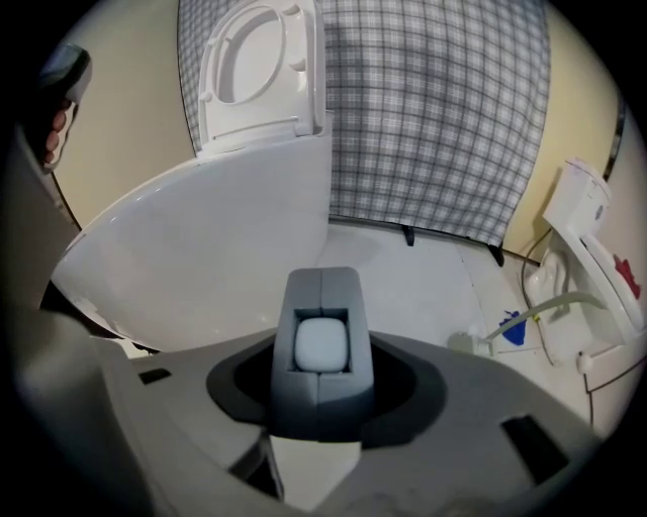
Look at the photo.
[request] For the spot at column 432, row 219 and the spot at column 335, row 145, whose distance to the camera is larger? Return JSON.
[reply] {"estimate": "spot at column 432, row 219"}
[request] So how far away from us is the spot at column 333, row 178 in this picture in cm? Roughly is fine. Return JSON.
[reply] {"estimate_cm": 63}
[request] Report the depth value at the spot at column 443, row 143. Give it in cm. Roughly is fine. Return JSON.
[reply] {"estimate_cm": 40}
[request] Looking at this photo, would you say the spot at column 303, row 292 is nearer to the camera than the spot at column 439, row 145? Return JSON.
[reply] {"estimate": true}
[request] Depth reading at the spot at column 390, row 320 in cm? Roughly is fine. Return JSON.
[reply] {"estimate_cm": 44}
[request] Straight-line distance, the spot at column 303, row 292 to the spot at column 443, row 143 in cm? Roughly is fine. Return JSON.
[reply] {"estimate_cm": 70}
